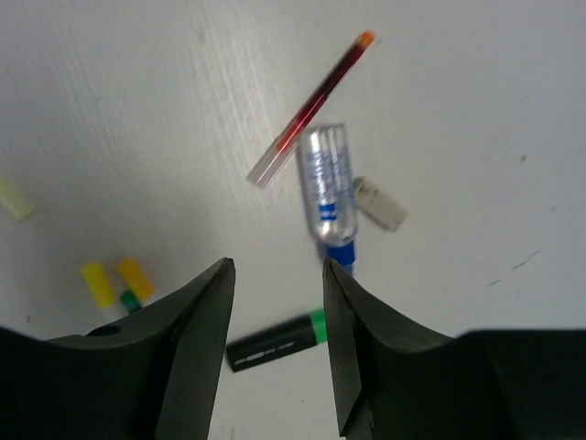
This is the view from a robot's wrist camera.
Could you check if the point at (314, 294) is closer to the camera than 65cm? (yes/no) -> yes
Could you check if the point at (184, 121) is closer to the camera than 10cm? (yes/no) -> no
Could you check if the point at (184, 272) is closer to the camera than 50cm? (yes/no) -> yes
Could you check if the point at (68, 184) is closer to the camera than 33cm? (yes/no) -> yes
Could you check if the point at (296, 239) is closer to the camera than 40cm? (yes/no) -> yes
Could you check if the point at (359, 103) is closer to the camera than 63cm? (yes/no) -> yes
